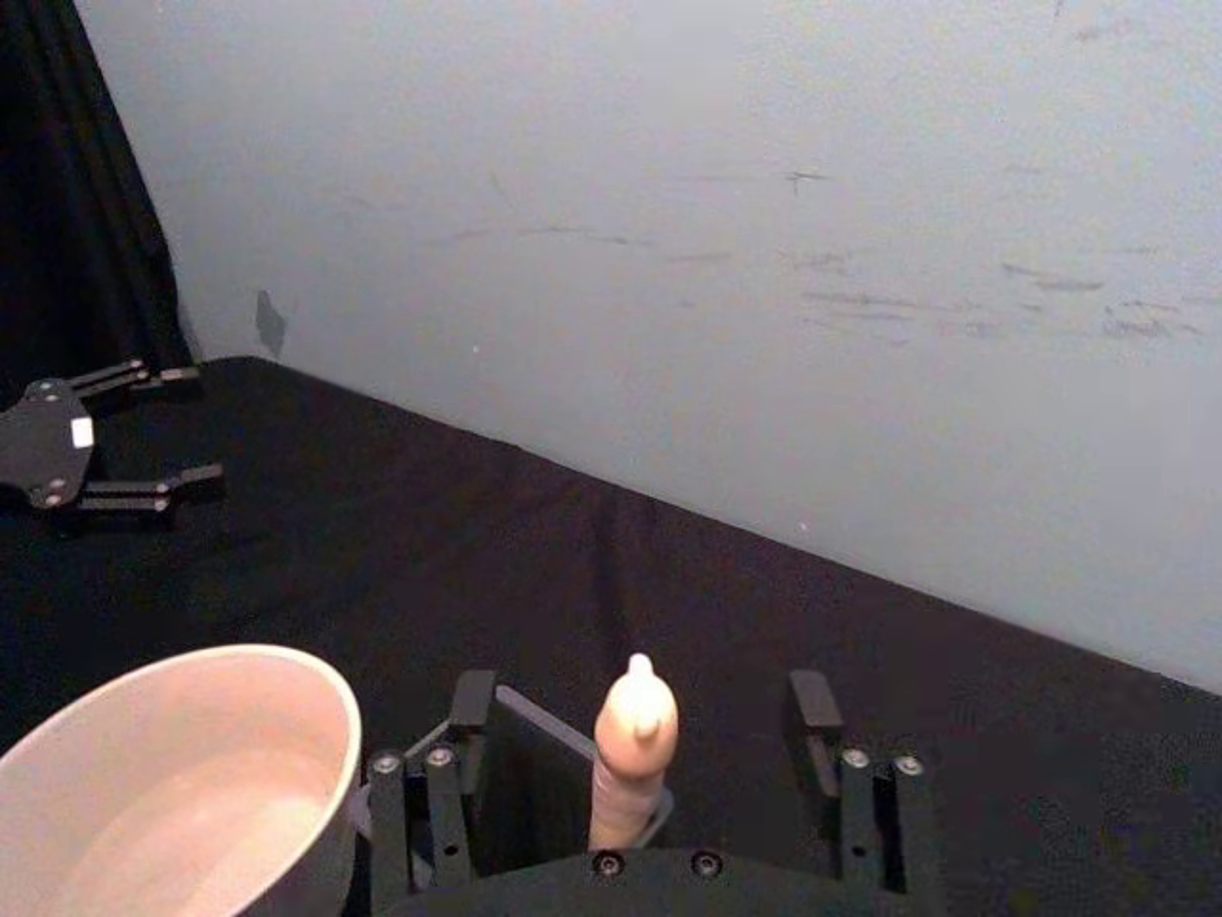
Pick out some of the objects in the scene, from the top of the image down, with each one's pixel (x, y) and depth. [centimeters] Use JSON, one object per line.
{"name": "black curtain", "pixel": [86, 274], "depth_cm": 85.3}
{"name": "beige plastic toy", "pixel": [636, 725], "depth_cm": 15.0}
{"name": "white bowl", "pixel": [216, 782], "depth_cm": 31.0}

